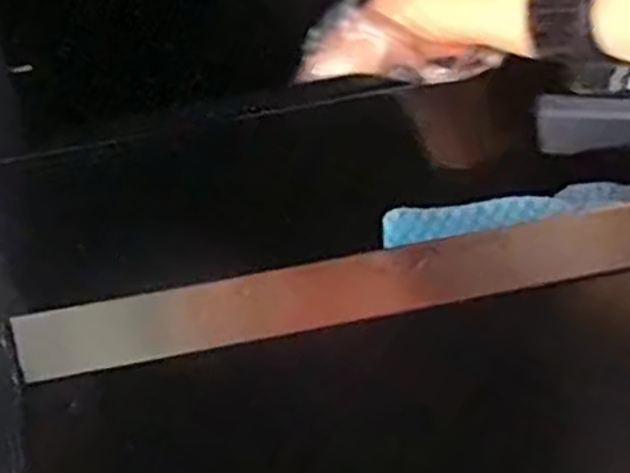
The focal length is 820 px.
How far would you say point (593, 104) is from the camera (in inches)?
15.86

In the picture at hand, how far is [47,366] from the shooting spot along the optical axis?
28.4cm

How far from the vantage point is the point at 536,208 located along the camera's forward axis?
1.187 ft

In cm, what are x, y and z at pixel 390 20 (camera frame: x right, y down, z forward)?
(3.6, -11.1, 44.8)

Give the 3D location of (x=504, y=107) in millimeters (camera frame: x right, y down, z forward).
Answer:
(96, -66, 461)

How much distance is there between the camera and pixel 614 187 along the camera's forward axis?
0.392 meters

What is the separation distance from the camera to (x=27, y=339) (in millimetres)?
282

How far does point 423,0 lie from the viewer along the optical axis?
43.4cm

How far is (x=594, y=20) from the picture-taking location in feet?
1.214

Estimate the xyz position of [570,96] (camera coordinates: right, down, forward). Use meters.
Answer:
(0.114, -0.063, 0.411)

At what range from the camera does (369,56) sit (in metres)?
0.448

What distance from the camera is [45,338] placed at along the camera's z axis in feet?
0.930
